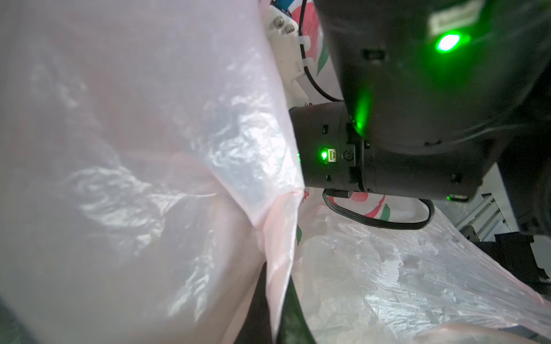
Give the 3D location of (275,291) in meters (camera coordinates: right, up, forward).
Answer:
(0.000, -0.046, 0.074)

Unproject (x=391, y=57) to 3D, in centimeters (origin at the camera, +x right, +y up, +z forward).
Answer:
(3.0, 2.5, 5.0)

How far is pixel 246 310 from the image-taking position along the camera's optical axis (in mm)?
130

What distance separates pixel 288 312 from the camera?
0.065m

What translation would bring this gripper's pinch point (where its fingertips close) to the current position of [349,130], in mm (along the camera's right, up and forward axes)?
(41, 68, 11)

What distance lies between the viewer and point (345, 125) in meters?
0.106

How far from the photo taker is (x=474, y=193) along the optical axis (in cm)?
8.7

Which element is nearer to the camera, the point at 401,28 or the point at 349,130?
the point at 401,28

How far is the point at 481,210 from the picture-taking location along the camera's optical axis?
521 millimetres

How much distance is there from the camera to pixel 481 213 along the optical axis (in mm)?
517

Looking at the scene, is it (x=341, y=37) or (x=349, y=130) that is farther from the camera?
(x=349, y=130)

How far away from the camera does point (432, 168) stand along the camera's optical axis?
0.091 meters

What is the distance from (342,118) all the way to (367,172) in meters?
0.032

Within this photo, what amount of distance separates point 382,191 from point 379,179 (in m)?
0.011

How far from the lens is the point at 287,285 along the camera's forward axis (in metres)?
0.076

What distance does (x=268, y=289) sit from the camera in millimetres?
76

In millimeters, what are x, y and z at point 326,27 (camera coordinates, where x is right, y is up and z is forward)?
(14, 35, 53)

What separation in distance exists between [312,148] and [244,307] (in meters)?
0.111

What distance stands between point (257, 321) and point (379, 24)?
88 millimetres

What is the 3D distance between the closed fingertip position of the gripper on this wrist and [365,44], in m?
0.094
